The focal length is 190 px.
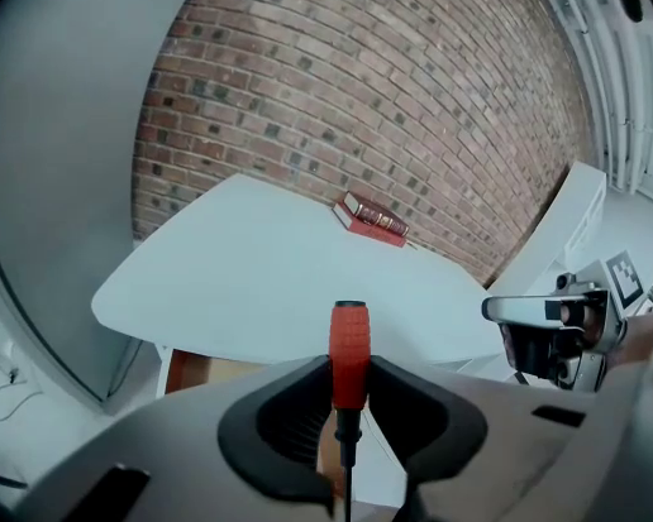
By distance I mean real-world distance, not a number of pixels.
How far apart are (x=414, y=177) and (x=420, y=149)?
116 mm

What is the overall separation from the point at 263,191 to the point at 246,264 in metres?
0.369

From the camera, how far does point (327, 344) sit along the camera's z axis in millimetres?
212

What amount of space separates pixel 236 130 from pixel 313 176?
30.0 cm

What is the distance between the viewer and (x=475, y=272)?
3.735 feet

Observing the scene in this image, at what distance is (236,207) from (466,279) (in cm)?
98.2

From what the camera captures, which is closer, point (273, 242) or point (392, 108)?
point (273, 242)

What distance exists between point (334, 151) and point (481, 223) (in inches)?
36.59

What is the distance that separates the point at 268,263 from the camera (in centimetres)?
29.4

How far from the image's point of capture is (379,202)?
751mm

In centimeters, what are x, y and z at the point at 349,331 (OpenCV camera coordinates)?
(1.2, 3.9, 10.1)

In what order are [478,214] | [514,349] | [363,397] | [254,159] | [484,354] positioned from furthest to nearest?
[478,214] → [254,159] → [484,354] → [514,349] → [363,397]

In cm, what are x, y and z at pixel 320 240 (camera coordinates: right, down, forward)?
(-1.3, -4.7, 43.8)

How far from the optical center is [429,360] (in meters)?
0.247

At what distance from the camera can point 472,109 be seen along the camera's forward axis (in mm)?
541

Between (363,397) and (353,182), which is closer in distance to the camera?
(363,397)

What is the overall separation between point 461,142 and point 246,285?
0.948 metres

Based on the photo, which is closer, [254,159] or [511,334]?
[511,334]

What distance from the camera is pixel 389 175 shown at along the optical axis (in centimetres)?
68.7

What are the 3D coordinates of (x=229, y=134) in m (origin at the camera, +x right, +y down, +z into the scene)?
(-0.319, -0.405, 0.529)

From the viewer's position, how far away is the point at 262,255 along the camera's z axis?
0.993 feet

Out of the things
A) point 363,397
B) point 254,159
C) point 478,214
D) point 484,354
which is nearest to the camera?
point 363,397

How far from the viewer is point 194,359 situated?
33.3 cm
